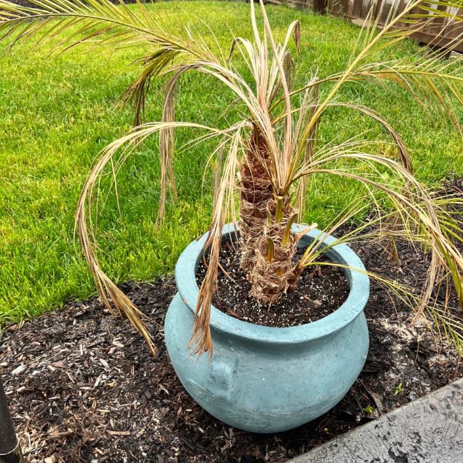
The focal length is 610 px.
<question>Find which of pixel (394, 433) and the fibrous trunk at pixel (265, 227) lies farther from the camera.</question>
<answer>My answer is pixel (394, 433).</answer>
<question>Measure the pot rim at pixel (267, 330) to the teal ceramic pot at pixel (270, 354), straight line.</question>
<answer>My estimate is 7 centimetres.</answer>
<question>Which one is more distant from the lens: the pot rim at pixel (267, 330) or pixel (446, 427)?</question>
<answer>My answer is pixel (446, 427).</answer>
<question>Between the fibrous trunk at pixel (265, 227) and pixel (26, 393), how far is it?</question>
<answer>Somewhere around 86 centimetres.</answer>
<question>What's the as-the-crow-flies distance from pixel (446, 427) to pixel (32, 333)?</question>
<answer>My estimate is 127 centimetres.</answer>
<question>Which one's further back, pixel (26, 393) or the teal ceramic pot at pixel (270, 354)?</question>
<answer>Pixel (26, 393) is farther.</answer>
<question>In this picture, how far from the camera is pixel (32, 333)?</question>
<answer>The camera is 191 centimetres from pixel (32, 333).</answer>
